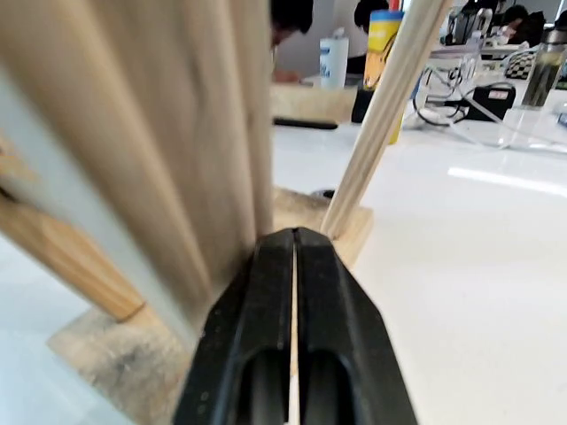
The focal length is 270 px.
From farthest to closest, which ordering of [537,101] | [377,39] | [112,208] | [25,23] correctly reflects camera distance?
[537,101] > [377,39] > [112,208] > [25,23]

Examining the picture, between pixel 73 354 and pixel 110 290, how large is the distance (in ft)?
0.172

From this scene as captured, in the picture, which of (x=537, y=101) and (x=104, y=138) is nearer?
(x=104, y=138)

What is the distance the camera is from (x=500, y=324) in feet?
0.613

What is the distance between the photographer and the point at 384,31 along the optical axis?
408 mm

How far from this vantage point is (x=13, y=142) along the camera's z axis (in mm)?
56

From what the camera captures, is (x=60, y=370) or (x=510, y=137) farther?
(x=510, y=137)

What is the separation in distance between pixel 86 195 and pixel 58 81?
25 millimetres

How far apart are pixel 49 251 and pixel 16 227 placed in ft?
0.060

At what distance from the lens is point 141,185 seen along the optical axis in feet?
0.216

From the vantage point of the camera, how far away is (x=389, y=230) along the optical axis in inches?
11.09

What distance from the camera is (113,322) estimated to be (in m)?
0.181

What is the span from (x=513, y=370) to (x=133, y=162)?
224 millimetres

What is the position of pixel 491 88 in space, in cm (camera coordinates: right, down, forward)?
(42.7, -28.9, 55.8)

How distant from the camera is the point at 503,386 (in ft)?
0.507

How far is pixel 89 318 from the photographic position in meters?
0.188

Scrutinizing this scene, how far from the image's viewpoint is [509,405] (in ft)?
0.480

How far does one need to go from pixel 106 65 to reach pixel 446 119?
2.247 feet

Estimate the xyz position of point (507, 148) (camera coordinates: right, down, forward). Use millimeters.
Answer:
(376, -134, 458)

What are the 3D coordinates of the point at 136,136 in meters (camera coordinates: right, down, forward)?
(-0.034, -0.020, 0.060)

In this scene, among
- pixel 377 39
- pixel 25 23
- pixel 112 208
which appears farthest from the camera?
pixel 377 39

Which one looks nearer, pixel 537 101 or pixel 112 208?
pixel 112 208

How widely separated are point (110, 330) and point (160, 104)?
0.573ft
